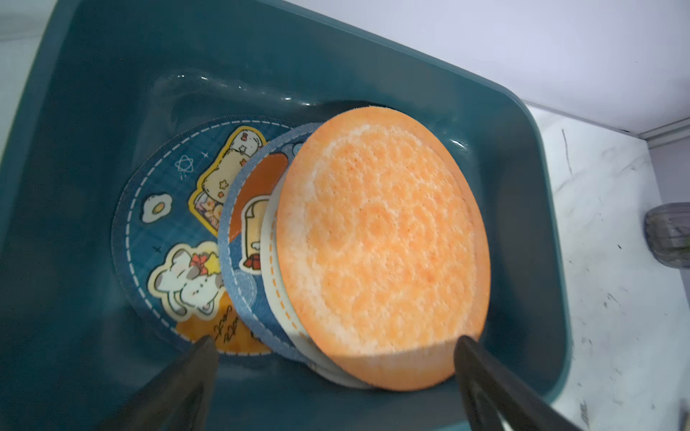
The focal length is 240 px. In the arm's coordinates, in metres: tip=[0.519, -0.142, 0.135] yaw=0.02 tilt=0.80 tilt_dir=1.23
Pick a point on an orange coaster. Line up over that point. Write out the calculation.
Orange coaster: at (384, 249)
Going straight down, the gripper lands at: (304, 322)
Gap right in the picture ≈ 0.060 m
Gap up in the picture ≈ 0.047 m
Picture right, in the arm's axes = (cos(yaw), sin(yaw)) = (cos(0.02), sin(0.02)) = (1.000, 0.020)
Picture up, in the arm's axes = (-sin(yaw), cos(yaw)) = (-0.020, 1.000)
Move = gap right * picture right + gap up * picture up = 0.060 * (1.000, 0.020) + 0.047 * (-0.020, 1.000) = (0.059, 0.048) m
Goal = tip + move = (0.519, -0.142) + (0.059, 0.048) = (0.578, -0.094) m
Length of the move = sqrt(0.059^2 + 0.048^2) = 0.076 m
Lined up already (within 0.02 m)? 0.076 >= 0.02, so no
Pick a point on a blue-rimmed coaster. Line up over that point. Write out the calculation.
Blue-rimmed coaster: at (164, 244)
Going straight down, the gripper lands at: (304, 322)
Gap right in the picture ≈ -0.093 m
Gap up in the picture ≈ 0.047 m
Picture right, in the arm's axes = (cos(yaw), sin(yaw)) = (cos(0.02), sin(0.02)) = (1.000, 0.020)
Picture up, in the arm's axes = (-sin(yaw), cos(yaw)) = (-0.020, 1.000)
Move = gap right * picture right + gap up * picture up = -0.093 * (1.000, 0.020) + 0.047 * (-0.020, 1.000) = (-0.094, 0.045) m
Goal = tip + move = (0.519, -0.142) + (-0.094, 0.045) = (0.425, -0.097) m
Length of the move = sqrt((-0.094)^2 + 0.045^2) = 0.104 m
Lined up already (within 0.02 m)? 0.104 >= 0.02, so no
